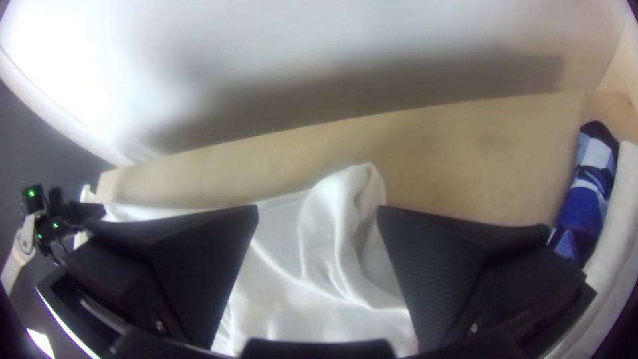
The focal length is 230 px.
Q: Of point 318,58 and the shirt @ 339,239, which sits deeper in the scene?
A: Point 318,58.
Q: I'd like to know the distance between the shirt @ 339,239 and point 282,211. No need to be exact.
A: Around 3 inches.
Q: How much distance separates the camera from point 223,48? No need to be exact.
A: Around 13 inches.
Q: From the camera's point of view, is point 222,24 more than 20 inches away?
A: Nope.
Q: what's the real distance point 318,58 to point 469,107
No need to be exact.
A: Around 10 inches.
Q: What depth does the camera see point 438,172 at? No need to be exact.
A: Around 6 inches.
